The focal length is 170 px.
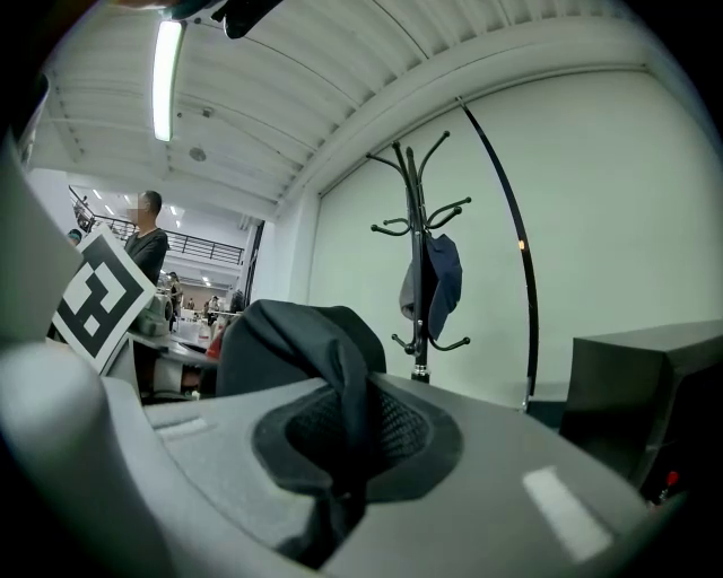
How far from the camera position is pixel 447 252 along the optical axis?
1.273 feet

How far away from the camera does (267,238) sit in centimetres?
300.2

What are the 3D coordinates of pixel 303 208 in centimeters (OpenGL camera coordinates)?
(-70.2, 93.2, -183.6)

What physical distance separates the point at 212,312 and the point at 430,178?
27.745ft

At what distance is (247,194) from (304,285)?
2007 millimetres

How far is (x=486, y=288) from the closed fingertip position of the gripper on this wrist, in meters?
0.74

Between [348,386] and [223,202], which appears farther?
[223,202]

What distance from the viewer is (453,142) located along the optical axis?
2.650 ft

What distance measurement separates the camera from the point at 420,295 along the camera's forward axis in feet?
1.38

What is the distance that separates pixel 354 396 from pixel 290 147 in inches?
94.85

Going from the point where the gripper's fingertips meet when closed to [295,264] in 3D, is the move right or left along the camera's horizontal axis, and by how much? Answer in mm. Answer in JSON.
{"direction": "left", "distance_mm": 702}

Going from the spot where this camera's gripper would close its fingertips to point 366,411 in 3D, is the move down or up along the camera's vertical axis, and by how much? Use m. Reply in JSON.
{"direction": "down", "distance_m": 0.022}

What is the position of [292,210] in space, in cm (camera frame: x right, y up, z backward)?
(-96.5, 104.7, -210.2)

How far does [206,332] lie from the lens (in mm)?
2382

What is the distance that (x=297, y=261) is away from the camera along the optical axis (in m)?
1.72

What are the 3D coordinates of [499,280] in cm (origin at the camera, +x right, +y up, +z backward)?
(56.1, 2.9, -59.1)

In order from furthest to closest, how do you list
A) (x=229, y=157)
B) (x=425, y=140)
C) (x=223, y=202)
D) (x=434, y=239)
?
(x=223, y=202) → (x=229, y=157) → (x=425, y=140) → (x=434, y=239)

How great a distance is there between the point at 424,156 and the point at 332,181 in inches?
45.88

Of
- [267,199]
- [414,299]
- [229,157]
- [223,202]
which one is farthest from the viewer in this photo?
[267,199]

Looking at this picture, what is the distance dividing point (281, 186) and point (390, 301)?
97.35 inches

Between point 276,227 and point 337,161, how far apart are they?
5.399 feet

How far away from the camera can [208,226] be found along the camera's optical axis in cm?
544.5

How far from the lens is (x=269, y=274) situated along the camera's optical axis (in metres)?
2.36

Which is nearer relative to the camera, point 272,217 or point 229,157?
point 229,157

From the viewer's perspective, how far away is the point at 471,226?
0.71 metres

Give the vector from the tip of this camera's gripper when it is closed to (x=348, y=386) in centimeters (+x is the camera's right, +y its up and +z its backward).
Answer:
(-0.1, -0.4, 1.7)

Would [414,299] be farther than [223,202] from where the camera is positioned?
No
